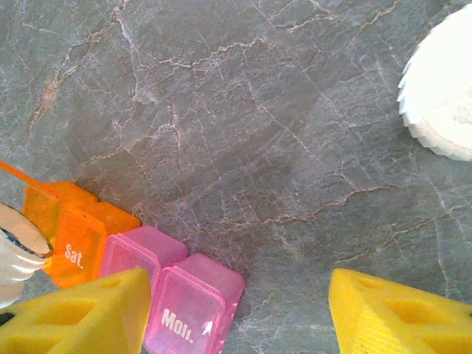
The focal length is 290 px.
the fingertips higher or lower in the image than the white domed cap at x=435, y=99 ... Lower
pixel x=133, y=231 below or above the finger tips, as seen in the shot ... Above
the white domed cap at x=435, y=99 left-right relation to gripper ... Right
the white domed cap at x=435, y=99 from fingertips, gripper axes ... Right 0.052 m, up 0.057 m and forward 0.008 m
